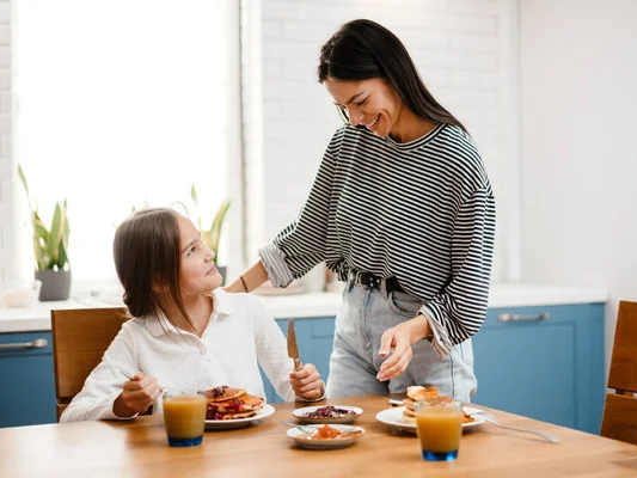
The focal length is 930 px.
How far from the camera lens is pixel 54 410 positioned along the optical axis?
9.75 feet

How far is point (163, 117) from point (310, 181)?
650 mm

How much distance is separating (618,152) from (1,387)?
7.89ft

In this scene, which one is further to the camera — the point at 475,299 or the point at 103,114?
the point at 103,114

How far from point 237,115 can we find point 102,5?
686 mm

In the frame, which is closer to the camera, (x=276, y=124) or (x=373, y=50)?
(x=373, y=50)

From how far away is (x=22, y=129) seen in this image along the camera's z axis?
11.7 feet

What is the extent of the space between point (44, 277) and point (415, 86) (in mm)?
1884

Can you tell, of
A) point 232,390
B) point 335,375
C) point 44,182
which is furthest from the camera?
point 44,182

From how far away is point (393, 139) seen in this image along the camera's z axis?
2.11 m

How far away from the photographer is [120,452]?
1.58 meters

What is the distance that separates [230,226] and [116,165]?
1.70ft

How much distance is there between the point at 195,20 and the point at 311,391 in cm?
229

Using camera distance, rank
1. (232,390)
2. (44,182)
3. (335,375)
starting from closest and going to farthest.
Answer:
(232,390) < (335,375) < (44,182)

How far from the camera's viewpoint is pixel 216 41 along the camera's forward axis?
3.87m

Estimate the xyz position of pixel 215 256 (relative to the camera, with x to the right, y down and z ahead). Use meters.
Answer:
(-0.39, 0.07, 3.58)

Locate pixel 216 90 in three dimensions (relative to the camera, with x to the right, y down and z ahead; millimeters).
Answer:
(-422, -618, 3882)

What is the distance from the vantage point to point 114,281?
3.69 metres

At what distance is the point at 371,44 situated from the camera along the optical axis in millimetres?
1964

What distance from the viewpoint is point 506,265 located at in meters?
4.27

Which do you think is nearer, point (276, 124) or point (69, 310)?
point (69, 310)

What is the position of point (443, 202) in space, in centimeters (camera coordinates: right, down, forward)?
(27, -8, 200)

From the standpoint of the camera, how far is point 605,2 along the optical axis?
3.68 m
